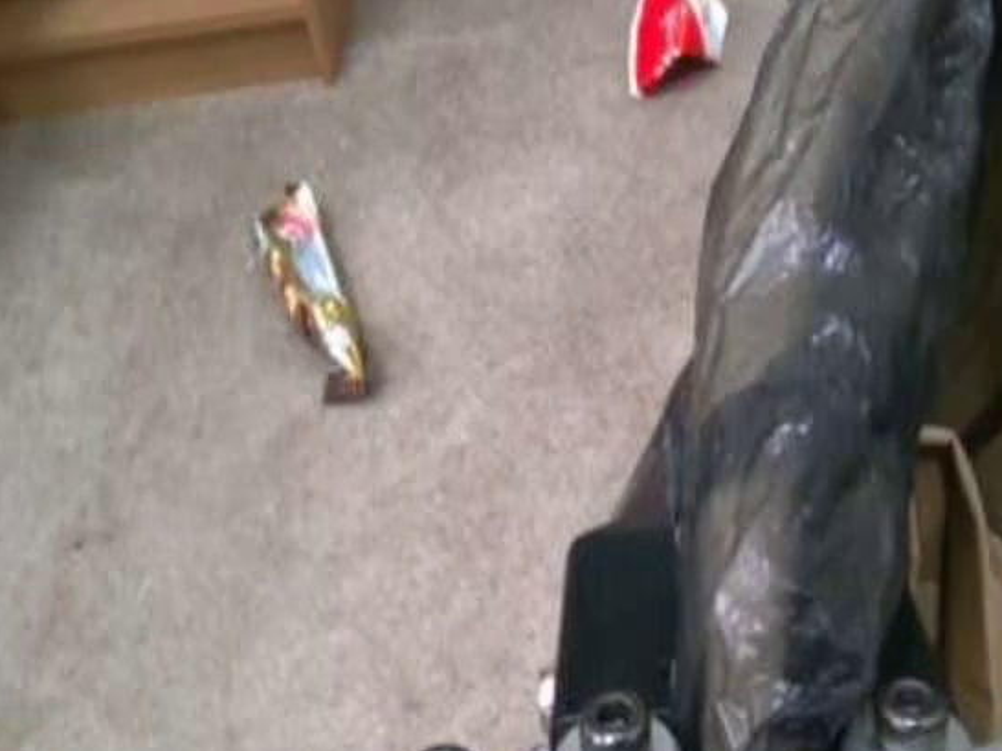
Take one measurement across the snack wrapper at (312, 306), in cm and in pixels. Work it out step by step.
Real size: about 17.3 cm
Edge pixels: (277, 204), (345, 400)
Size in the image = sqrt((345 - 277)^2 + (400 - 204)^2) = 207 px
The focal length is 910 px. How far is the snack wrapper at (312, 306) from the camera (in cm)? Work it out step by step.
Depth = focal length * real size / size in the image = 910 * 17.3 / 207 = 76.1 cm
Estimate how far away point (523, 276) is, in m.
0.769
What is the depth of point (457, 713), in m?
0.572
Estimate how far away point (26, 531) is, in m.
0.667
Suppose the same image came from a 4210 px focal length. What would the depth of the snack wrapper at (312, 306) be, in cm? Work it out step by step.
Depth = focal length * real size / size in the image = 4210 * 17.3 / 207 = 351.9 cm
